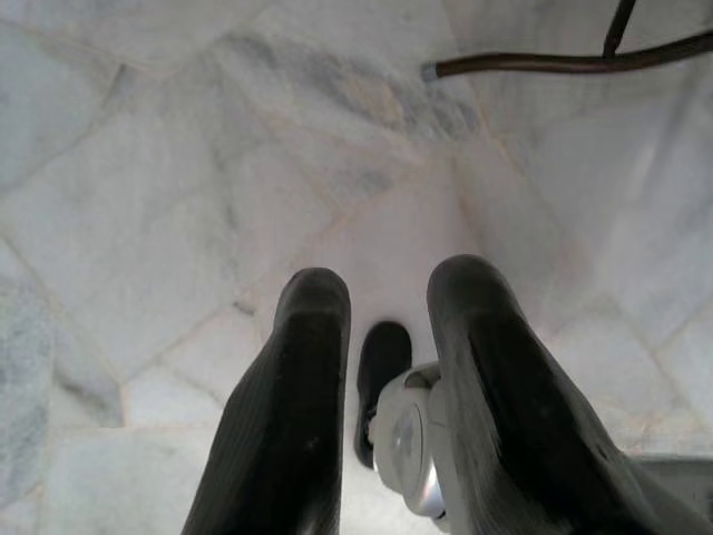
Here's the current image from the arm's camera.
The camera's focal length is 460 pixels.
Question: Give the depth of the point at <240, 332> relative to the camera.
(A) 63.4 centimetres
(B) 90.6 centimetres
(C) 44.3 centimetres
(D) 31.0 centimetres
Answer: A

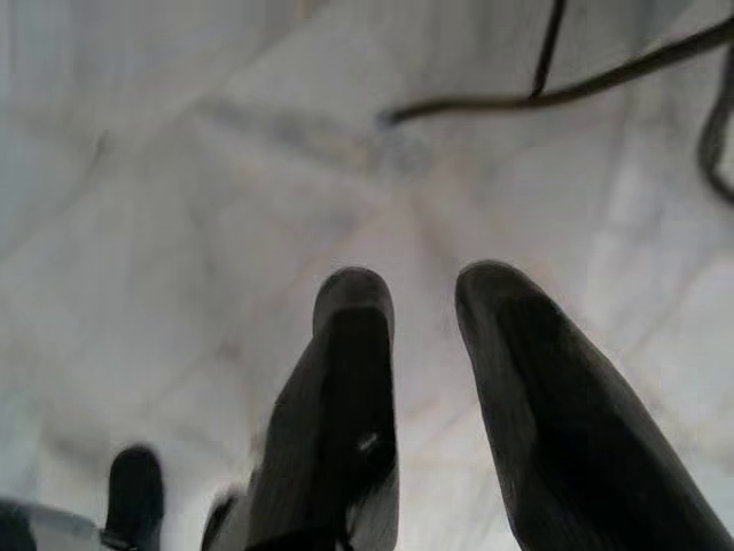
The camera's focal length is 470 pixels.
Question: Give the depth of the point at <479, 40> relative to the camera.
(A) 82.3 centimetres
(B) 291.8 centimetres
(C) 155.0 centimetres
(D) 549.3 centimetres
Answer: A

